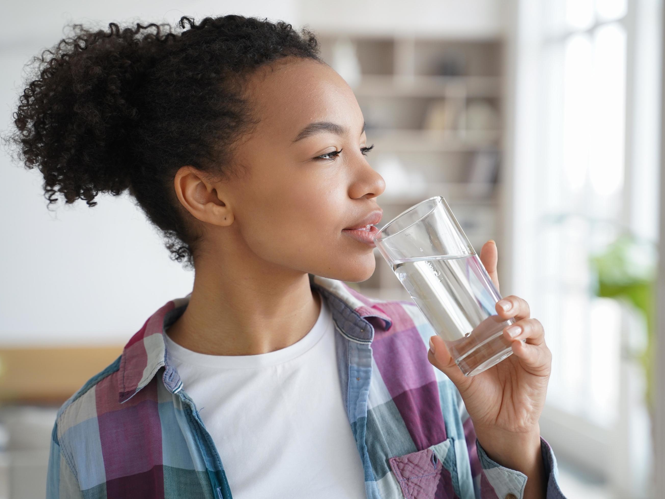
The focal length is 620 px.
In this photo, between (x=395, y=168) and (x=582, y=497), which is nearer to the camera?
(x=582, y=497)

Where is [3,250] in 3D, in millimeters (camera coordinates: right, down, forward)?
(-2208, 4, 4190)

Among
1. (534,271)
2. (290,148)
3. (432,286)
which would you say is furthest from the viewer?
(534,271)

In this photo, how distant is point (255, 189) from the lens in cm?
102

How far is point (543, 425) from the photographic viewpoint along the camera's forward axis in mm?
4270

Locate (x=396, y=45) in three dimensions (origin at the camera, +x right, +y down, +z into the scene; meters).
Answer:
(0.49, -1.56, 4.71)

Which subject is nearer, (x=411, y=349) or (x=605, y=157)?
(x=411, y=349)

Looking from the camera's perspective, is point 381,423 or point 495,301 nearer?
point 495,301

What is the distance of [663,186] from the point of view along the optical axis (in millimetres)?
1847

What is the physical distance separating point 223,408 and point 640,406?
301cm

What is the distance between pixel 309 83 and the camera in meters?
1.02

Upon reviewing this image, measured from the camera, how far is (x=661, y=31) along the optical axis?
1869 mm

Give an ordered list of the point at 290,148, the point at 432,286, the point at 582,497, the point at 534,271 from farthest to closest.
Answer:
the point at 534,271, the point at 582,497, the point at 290,148, the point at 432,286

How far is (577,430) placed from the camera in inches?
154

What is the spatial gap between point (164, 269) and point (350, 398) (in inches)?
137

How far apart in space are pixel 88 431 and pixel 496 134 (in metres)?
4.28

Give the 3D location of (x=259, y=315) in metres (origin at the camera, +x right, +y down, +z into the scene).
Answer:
(-0.13, 0.12, 1.11)

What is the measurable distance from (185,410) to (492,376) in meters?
0.50

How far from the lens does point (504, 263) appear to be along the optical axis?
4777 millimetres

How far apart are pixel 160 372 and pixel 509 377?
59 centimetres

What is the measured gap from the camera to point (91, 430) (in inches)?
40.1

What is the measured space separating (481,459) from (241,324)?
471 millimetres

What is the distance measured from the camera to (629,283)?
292 centimetres
